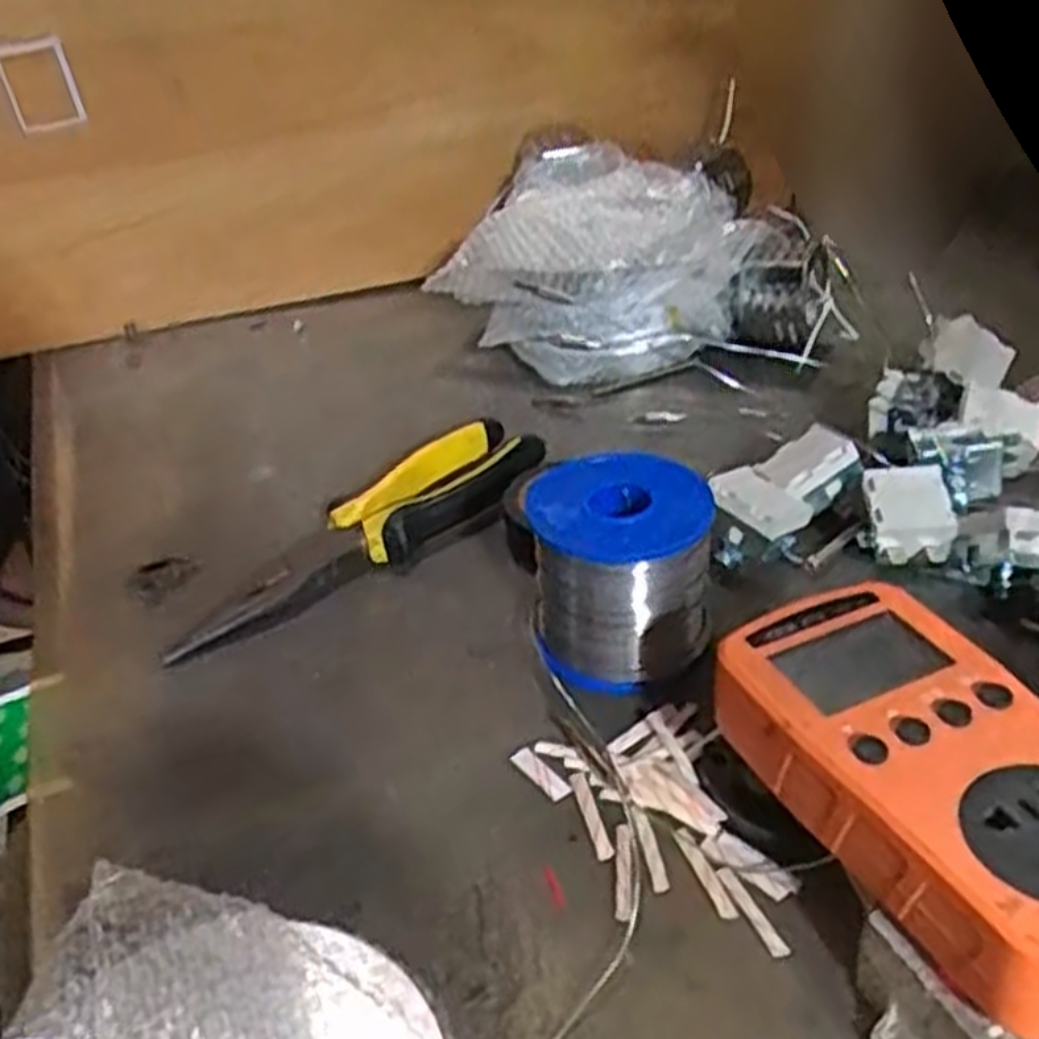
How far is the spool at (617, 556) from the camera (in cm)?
39.1
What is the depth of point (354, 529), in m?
0.456
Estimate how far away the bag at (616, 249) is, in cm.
63.1
